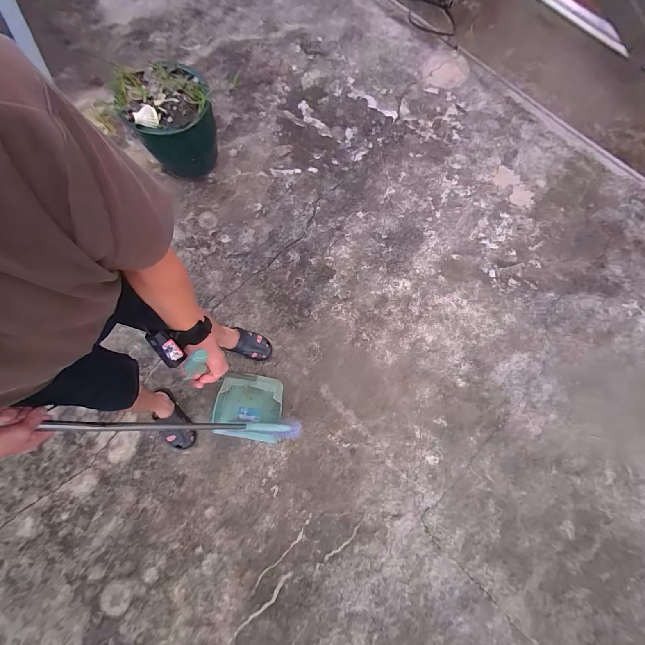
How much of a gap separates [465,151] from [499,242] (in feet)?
1.694

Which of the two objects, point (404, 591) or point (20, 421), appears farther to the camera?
point (404, 591)

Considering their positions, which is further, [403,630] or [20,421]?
[403,630]

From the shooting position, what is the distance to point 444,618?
106.5 cm

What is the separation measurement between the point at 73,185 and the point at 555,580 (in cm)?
167.8

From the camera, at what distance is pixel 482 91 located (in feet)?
5.433

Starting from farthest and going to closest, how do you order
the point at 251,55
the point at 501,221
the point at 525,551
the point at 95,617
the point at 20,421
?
the point at 251,55
the point at 501,221
the point at 525,551
the point at 95,617
the point at 20,421

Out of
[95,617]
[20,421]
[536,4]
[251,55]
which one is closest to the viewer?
[20,421]

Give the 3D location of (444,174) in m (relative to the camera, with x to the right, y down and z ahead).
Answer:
(0.600, -0.729, 1.531)

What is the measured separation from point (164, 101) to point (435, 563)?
1937mm

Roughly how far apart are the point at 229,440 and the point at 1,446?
76.3 cm

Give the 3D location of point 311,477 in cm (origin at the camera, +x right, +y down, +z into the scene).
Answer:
(-4.2, 58.4, 117.2)

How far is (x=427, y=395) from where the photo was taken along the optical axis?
1272 mm

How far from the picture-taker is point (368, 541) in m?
1.124

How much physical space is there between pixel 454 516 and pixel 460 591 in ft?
0.757

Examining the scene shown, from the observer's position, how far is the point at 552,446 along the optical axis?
1.222 m

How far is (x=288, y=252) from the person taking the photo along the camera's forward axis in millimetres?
1407

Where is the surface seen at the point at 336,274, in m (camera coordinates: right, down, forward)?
(0.063, -0.214, 1.393)

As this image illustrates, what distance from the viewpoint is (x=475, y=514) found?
1.158 metres

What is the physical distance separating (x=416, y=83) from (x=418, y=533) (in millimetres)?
2098

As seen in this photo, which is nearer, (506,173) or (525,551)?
(525,551)

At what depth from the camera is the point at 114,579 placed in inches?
40.43

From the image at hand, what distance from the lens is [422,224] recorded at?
147.0 cm
